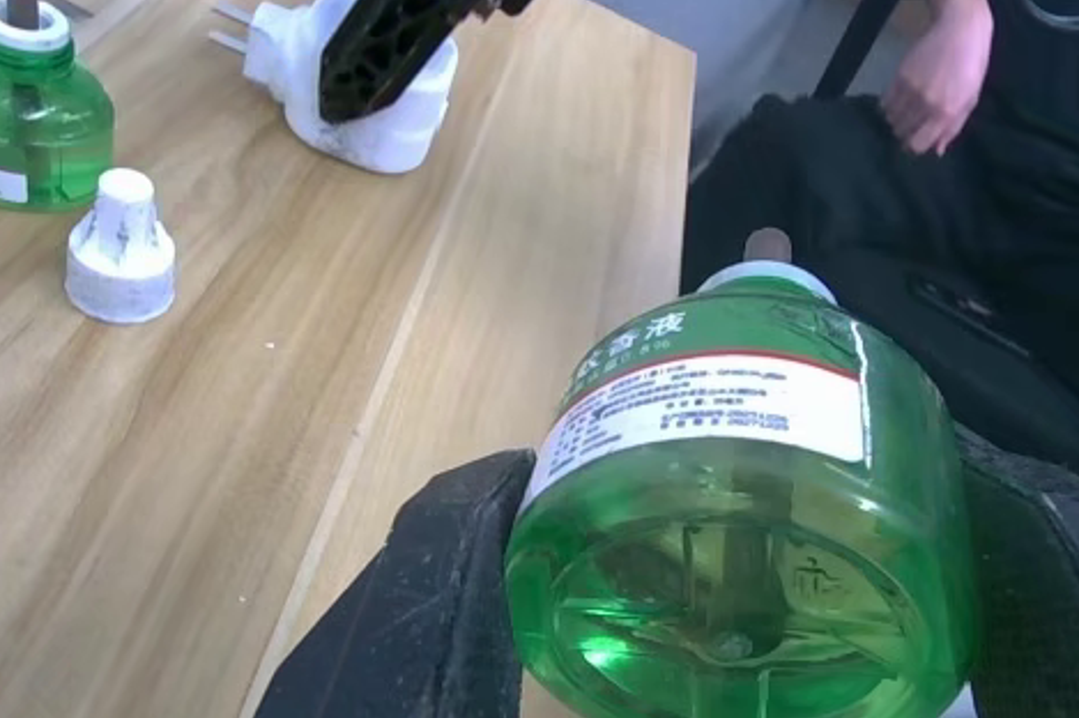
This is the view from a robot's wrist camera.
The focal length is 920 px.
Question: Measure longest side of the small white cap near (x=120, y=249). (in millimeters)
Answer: It measures roughly 44 millimetres.

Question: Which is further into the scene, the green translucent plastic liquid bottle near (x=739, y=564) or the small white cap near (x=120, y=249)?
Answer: Looks like the small white cap.

